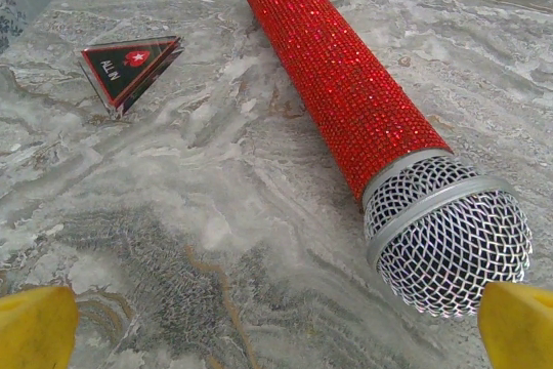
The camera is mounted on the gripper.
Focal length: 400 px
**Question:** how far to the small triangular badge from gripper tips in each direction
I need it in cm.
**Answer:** 8.2 centimeters left, 1.8 centimeters up and 16.0 centimeters forward

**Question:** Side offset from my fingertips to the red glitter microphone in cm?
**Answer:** 2.9 centimeters right

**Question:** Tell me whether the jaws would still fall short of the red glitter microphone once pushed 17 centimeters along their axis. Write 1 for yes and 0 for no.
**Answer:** 0

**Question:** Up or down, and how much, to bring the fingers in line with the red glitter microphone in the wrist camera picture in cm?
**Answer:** 2.7 centimeters up

